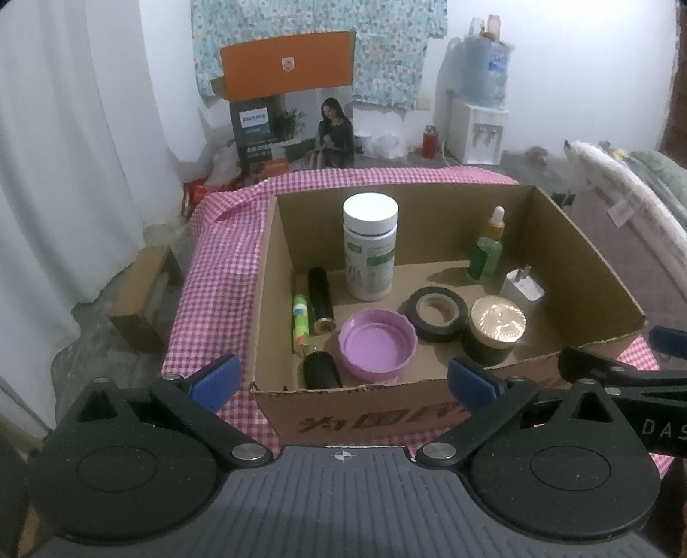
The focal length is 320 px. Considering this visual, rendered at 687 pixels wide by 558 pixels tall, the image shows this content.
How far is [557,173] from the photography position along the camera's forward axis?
162.8 cm

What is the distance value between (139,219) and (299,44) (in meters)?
0.998

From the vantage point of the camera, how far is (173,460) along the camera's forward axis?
52 millimetres

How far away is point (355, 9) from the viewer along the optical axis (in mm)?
1184

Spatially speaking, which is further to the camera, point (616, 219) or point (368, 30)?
point (368, 30)

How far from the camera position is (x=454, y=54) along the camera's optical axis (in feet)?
4.484

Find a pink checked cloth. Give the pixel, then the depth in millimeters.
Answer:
(215, 274), 383 millimeters

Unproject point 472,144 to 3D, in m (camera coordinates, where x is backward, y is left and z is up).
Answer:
(-1.560, -0.701, 0.767)

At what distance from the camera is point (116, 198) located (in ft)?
3.341

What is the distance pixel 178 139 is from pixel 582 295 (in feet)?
4.937

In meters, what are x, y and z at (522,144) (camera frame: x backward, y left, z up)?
(-1.725, -1.154, 0.906)

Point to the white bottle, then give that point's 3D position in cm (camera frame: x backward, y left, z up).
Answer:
[370, 253], at (-30.1, -2.4, 2.9)

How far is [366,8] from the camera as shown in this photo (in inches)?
46.58

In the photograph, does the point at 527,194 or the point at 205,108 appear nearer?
the point at 527,194

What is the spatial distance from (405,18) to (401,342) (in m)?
1.721

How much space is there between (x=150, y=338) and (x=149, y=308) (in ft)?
0.289

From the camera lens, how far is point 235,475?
52 mm

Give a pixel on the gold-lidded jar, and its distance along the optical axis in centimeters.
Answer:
(496, 329), 26.9 centimeters

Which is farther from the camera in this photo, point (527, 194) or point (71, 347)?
point (71, 347)

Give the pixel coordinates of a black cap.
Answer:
(321, 372)

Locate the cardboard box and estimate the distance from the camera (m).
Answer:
(450,412), 0.216 m

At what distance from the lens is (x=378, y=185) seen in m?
0.316
